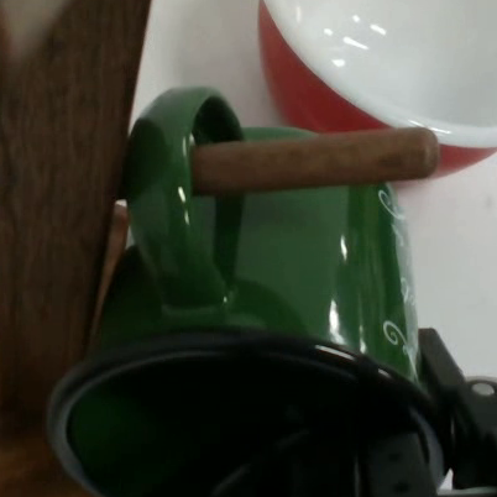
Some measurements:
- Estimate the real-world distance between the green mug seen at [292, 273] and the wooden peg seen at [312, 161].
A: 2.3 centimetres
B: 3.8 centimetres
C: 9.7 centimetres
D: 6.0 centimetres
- A: 2.3 centimetres
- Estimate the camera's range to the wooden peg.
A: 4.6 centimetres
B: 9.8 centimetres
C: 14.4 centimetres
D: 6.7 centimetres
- C: 14.4 centimetres
